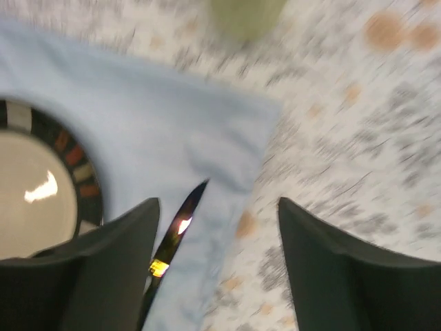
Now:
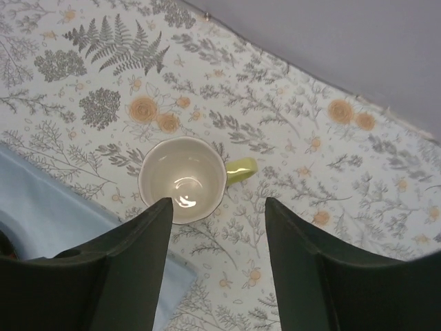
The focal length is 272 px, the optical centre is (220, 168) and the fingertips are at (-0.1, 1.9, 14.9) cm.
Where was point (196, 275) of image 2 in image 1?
[279, 108]
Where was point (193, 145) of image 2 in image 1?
out of view
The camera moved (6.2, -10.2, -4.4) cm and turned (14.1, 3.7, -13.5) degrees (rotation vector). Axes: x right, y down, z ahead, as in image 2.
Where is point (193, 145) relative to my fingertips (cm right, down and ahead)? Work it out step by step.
Same point in image 1: out of view, so can't triangulate
Depth by eye ≈ 26.6 cm
Right of the camera = (x − centre x) × depth / focal length = (193 − 220) × 26.6 / 272 = -2.6 cm
Down from the camera = (y − centre y) × depth / focal length = (145 − 168) × 26.6 / 272 = -2.2 cm
From the fingertips = (right, down, depth) − fingertips = (-2.6, -2.2, 26.6) − (-0.1, 1.9, 14.9) = (-2.5, -4.1, 11.7) cm
Would closing now pinch that exact spot? no
